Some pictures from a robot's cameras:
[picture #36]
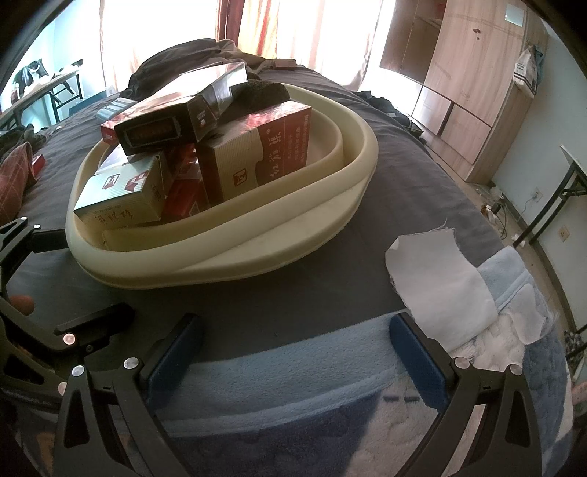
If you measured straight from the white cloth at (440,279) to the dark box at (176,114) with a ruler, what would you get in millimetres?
Around 194 mm

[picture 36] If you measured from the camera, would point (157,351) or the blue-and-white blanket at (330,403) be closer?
Point (157,351)

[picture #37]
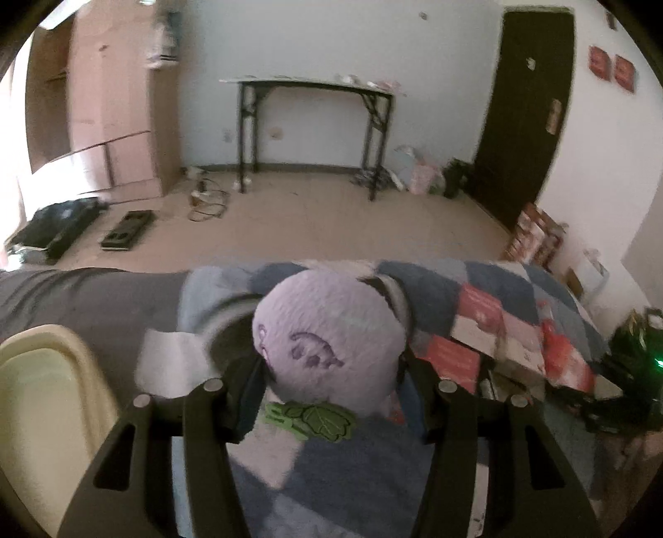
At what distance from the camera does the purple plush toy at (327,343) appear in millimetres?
Around 95 mm

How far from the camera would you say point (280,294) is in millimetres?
Around 105 mm

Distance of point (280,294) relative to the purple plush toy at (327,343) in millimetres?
Around 29 mm

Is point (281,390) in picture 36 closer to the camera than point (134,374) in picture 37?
Yes

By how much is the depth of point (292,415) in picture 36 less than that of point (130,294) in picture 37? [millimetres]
157 mm

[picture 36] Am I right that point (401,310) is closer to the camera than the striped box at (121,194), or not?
No

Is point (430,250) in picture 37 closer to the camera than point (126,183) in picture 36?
No

